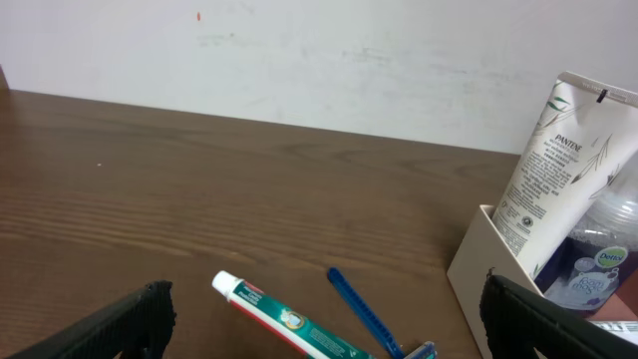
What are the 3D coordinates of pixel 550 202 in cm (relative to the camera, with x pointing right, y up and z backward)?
(16.3, -1.6, -22.8)

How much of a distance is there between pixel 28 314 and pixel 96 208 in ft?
0.43

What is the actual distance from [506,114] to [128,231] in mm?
626

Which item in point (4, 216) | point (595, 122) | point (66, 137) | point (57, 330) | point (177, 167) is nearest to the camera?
point (595, 122)

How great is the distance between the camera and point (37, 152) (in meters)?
0.43

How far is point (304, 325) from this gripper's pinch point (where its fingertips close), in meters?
0.18

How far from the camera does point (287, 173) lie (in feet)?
1.54

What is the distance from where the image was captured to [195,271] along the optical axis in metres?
0.30

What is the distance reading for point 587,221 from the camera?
0.26 meters

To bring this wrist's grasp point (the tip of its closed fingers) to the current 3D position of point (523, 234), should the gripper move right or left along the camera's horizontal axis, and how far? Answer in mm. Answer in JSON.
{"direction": "right", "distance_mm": 156}

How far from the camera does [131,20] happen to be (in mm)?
523

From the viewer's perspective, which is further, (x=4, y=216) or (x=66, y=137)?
(x=66, y=137)

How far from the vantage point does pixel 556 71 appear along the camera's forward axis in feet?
1.80

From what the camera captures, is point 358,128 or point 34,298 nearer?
point 34,298

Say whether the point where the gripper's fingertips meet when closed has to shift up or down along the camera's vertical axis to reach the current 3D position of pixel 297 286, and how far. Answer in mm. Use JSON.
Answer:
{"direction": "down", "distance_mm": 66}

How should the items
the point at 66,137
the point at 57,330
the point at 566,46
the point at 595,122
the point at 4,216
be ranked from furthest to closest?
the point at 566,46
the point at 66,137
the point at 4,216
the point at 57,330
the point at 595,122

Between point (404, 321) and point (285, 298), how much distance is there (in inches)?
4.22

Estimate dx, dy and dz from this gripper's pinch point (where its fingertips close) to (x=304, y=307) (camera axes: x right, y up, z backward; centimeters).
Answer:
(-1.4, -7.8, -18.9)

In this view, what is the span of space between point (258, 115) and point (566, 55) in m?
0.54

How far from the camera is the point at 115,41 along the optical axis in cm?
54.1

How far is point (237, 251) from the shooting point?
33.0 cm

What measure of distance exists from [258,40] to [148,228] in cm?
35.3

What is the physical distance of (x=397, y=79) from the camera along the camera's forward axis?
0.56 m

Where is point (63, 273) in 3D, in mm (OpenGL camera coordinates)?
(-226, -82, -281)

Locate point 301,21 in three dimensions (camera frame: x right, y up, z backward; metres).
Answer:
(-0.032, 0.255, -0.517)

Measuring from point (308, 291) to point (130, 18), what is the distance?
20.62 inches
